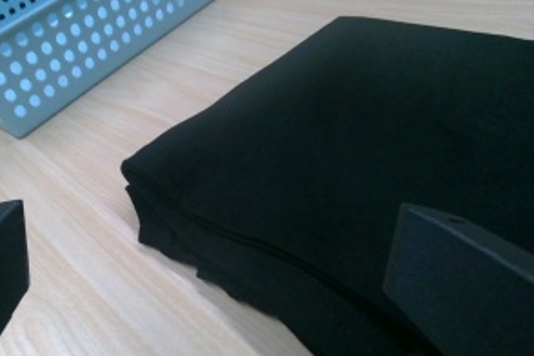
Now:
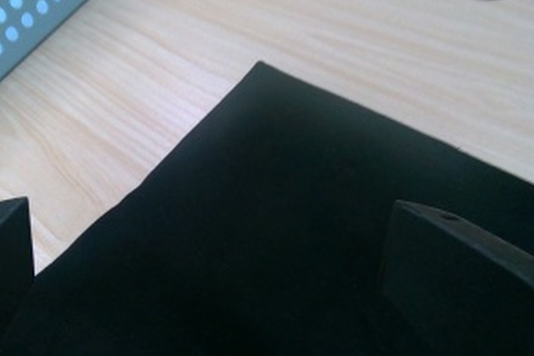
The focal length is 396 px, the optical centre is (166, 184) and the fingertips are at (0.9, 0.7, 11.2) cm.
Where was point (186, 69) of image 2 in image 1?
[281, 36]
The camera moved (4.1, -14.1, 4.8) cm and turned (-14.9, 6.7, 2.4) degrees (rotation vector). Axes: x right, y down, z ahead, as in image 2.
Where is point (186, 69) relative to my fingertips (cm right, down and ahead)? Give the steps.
In image 1: (281, 36)
Lens distortion: small
Without the rotation = (281, 36) rotated by (14.9, -6.7, -2.4) degrees = (236, -95)
Disparity in y = -95 - 69 = -164 px
Pixels from centre = -95 - 184 = -279 px
Depth = (focal length * move down - pixels from centre * move ahead) / disparity = (396 * (-14.1) - (-279) * 4.8) / (-164) = (-5583.6 - (-1339.2)) / (-164) = -4244.4 / (-164) = 25.9 cm
Right of the camera = (x - centre x) * depth / focal length = (186 - 166) * 25.9 / 396 = 1.3 cm
Down from the camera = (y - centre y) * depth / focal length = (69 - 184) * 25.9 / 396 = -7.5 cm
From the fingertips = (right, down, depth) - fingertips = (1.3, -7.5, 25.9) - (0.9, 0.7, 11.2) = (0.4, -8.2, 14.7) cm
Between the fingers? no
